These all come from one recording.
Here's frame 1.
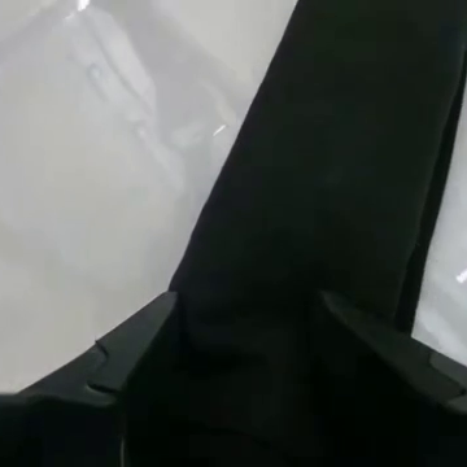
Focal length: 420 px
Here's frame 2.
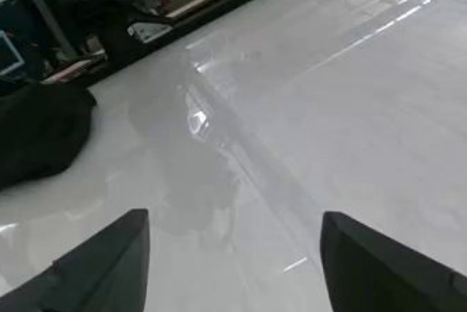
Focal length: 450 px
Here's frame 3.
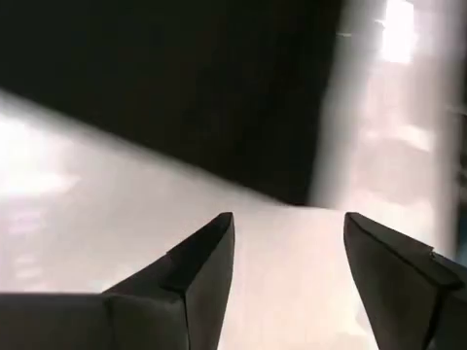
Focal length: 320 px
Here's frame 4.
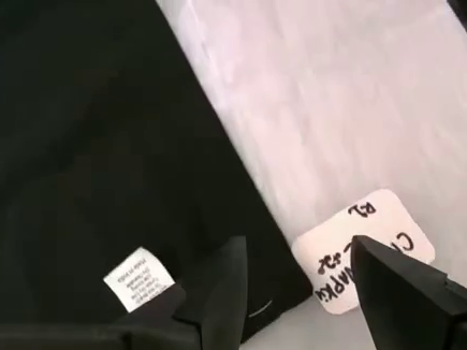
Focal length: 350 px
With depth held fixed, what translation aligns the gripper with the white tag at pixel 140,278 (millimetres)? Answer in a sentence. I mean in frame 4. Move the gripper 68 millimetres to the left and 35 millimetres down.
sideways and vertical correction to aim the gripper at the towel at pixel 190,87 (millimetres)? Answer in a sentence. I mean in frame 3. The move is 43 millimetres to the left and 45 millimetres up.
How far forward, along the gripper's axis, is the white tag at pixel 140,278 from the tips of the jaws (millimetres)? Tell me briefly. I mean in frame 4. 40 millimetres or so.
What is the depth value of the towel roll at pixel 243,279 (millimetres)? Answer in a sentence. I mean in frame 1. Its depth is about 122 millimetres.
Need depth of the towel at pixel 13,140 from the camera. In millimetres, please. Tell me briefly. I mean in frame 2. Roughly 488 millimetres.
